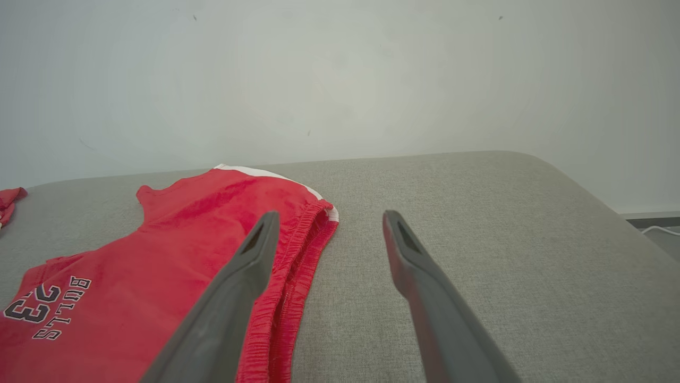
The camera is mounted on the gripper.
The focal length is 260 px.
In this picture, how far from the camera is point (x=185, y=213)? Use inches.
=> 12.0 in
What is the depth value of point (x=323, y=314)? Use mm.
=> 209 mm
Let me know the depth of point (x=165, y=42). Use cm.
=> 48.7 cm
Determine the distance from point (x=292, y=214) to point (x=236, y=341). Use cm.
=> 20.6 cm
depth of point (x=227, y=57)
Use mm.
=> 498 mm
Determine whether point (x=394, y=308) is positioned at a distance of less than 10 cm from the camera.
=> no
